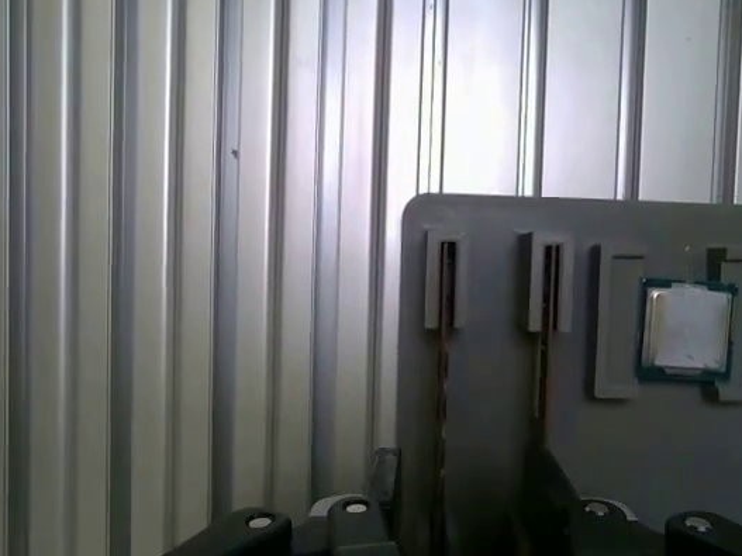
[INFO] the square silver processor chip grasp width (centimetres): 3.2
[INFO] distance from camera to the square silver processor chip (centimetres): 20.3
